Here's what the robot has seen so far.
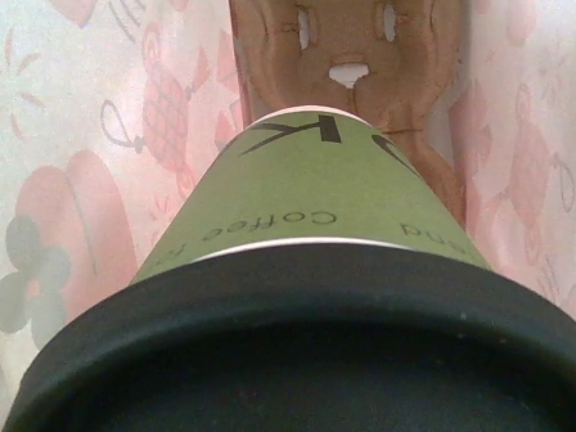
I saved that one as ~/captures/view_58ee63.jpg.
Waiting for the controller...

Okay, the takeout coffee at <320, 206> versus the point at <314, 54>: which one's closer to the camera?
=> takeout coffee at <320, 206>
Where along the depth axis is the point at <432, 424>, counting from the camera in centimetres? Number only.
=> 4.7
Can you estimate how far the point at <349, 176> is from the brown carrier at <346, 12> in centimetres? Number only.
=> 19.1
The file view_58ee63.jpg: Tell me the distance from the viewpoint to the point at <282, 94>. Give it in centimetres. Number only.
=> 25.6
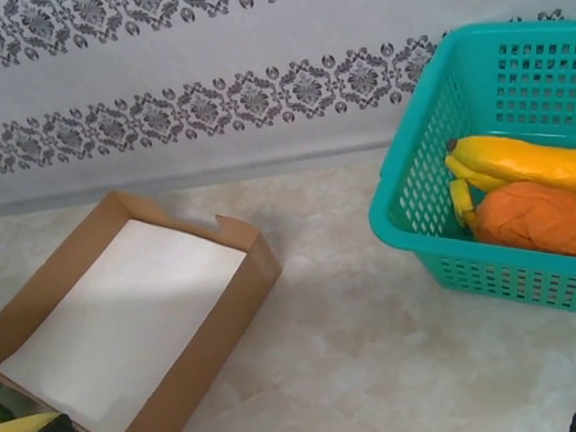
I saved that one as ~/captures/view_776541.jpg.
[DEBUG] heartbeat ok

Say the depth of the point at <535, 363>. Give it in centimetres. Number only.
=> 35.2
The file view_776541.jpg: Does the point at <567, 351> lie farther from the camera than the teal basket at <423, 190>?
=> No
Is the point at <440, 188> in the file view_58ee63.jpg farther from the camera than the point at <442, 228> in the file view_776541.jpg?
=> No
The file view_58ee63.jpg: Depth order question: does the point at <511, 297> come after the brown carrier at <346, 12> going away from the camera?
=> No
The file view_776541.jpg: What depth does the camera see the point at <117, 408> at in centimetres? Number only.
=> 42.5
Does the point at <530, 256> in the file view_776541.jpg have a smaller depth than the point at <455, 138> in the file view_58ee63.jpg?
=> No
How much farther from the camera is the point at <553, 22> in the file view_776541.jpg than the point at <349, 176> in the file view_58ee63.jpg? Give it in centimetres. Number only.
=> 35.1
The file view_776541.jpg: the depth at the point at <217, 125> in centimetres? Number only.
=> 59.2
